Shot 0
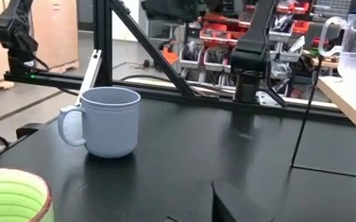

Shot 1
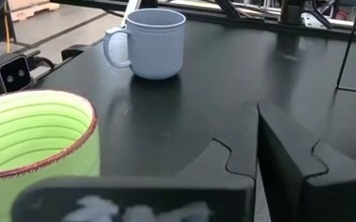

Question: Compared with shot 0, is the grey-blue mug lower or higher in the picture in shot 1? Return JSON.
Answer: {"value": "higher"}

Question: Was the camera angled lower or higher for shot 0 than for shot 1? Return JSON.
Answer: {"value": "higher"}

